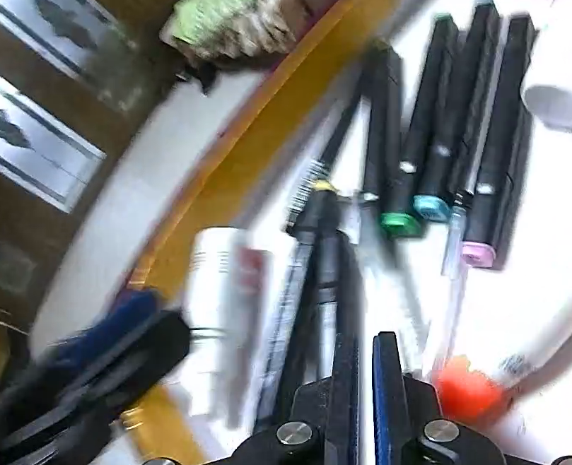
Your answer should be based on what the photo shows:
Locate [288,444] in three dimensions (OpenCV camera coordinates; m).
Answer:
(-0.001, 0.040, 0.076)

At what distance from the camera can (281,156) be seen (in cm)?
25.5

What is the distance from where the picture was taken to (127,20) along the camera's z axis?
101.02 inches

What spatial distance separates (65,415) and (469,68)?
21.6 centimetres

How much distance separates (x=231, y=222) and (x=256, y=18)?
154.3cm

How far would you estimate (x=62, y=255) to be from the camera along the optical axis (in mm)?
2825

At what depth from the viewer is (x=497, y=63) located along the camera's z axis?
184 millimetres

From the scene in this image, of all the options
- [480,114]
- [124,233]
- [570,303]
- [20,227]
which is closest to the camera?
[570,303]

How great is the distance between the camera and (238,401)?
0.20 m

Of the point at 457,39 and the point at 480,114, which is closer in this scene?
the point at 480,114

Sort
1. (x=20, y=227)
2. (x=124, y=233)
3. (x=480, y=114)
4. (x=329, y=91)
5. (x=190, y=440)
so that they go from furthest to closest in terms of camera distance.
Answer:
(x=20, y=227)
(x=124, y=233)
(x=329, y=91)
(x=190, y=440)
(x=480, y=114)

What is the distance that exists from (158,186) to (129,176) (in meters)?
0.52

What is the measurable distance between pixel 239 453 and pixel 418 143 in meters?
0.15

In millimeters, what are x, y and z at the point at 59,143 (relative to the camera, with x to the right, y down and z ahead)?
(-1524, -579, 2580)

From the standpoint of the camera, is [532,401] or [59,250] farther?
[59,250]

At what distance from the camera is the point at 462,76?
183mm

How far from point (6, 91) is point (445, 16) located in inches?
112.75

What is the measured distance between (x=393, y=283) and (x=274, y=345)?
0.06 metres

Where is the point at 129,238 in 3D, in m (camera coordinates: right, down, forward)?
(-0.828, 0.029, 2.198)

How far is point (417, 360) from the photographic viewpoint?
14.7 cm

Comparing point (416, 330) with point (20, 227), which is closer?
point (416, 330)

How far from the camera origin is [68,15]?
7.591ft

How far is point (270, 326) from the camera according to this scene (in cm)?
20.3
